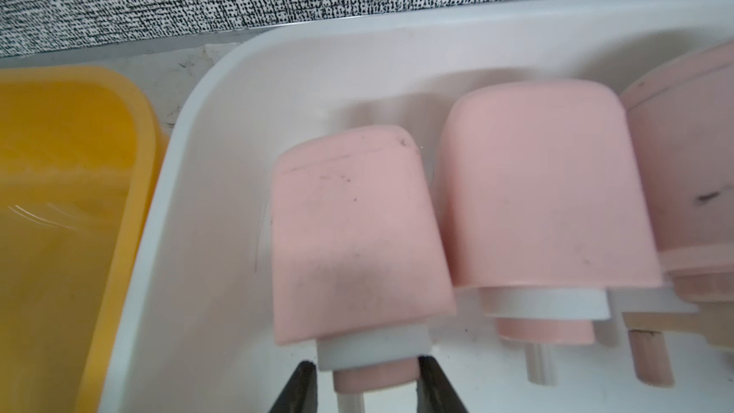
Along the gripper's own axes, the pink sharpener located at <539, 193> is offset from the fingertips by 5cm right, 6cm up and 2cm forward.
